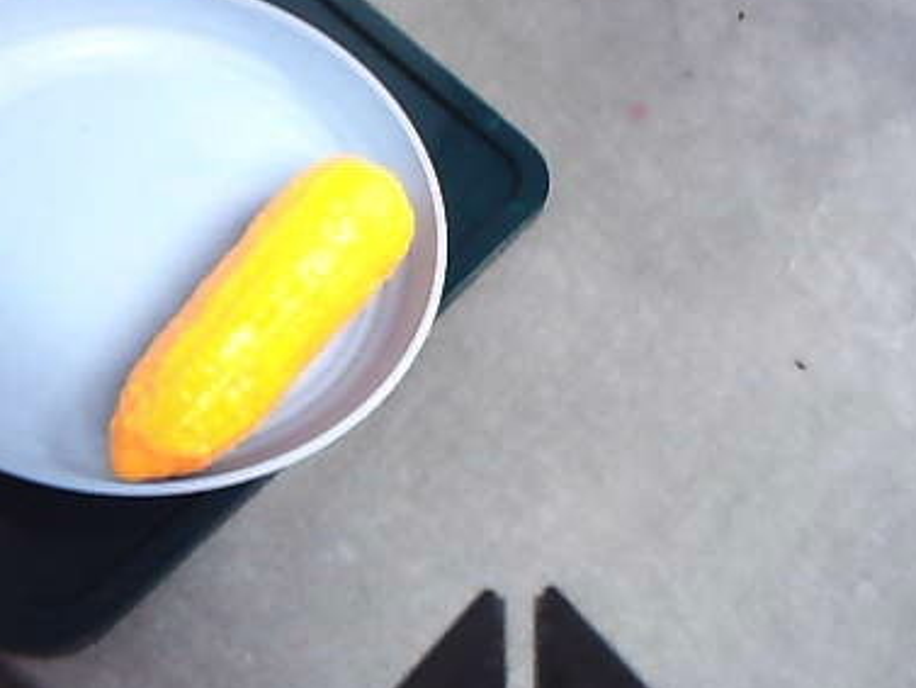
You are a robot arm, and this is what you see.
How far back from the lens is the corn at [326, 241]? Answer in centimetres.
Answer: 36.0 cm
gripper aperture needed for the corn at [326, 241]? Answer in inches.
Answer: 1.7 in
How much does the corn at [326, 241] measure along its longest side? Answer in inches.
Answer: 5.2 in
